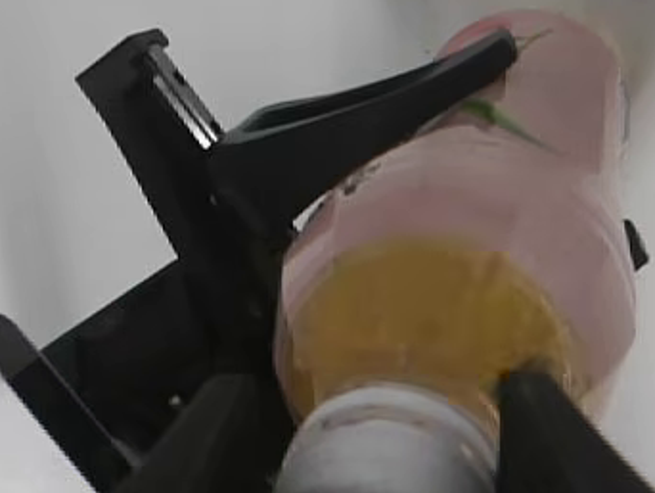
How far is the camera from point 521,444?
9.8 cm

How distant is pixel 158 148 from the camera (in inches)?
8.79

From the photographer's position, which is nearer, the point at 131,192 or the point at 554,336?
the point at 554,336

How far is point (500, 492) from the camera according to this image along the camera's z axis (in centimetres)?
10.8

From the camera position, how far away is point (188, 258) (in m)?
0.224

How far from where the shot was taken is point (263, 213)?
0.224 m

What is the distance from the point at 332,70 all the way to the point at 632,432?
17.9 cm

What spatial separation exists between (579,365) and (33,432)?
0.328 feet

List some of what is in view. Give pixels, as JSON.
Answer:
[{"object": "bottle", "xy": [483, 246]}]

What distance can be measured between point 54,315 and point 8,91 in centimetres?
11.9

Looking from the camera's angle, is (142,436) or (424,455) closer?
(424,455)

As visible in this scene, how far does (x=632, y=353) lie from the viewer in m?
0.337

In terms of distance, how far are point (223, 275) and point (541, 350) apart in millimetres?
107

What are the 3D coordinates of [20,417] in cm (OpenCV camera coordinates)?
(-5.5, 3.1, 17.6)

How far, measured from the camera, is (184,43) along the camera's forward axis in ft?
1.303

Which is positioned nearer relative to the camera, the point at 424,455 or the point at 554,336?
the point at 424,455

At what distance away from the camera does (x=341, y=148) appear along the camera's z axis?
0.222m

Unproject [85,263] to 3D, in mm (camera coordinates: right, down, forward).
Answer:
(-121, 9, 480)
